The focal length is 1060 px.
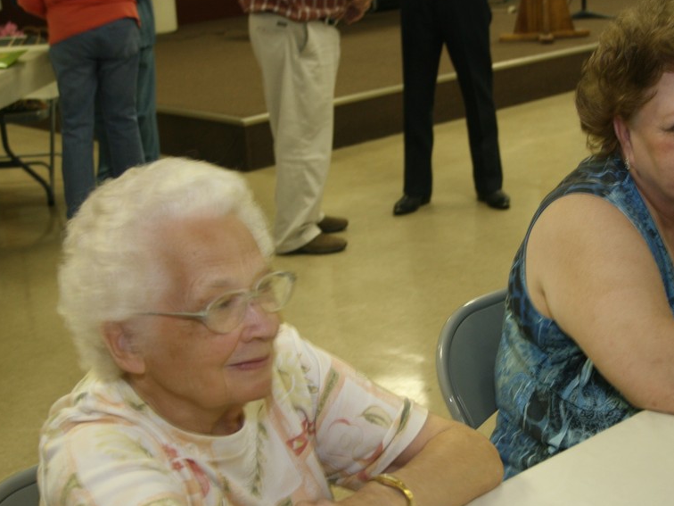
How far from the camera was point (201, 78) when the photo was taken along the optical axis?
7.45 meters

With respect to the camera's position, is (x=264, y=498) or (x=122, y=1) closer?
(x=264, y=498)

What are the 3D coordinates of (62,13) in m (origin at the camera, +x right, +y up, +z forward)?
(-1.04, 0.91, 4.07)

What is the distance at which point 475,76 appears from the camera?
15.5 ft

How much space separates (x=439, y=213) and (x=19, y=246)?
192cm

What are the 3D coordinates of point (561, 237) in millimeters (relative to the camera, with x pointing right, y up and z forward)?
(364, 25, 1719)

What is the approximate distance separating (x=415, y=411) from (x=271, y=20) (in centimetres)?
283

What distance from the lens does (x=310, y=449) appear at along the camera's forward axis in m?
1.50

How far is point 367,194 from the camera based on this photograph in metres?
5.35

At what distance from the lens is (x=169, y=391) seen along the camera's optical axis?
1332mm

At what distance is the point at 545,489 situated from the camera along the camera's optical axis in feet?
4.47

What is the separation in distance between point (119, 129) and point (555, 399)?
2.98m

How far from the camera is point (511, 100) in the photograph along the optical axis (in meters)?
7.33

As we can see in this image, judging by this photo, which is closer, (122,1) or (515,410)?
(515,410)

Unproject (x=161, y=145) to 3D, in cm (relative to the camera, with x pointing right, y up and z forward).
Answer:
(-106, 65, 648)

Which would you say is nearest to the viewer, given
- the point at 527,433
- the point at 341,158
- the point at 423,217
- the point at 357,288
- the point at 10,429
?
the point at 527,433

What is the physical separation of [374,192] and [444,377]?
3586 millimetres

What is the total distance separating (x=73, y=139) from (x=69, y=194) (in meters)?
0.23

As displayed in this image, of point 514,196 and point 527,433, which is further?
point 514,196

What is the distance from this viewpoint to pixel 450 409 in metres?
1.82

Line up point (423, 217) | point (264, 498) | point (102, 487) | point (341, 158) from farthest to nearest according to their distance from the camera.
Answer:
point (341, 158), point (423, 217), point (264, 498), point (102, 487)

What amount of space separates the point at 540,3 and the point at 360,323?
203 inches

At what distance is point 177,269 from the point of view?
1.28m
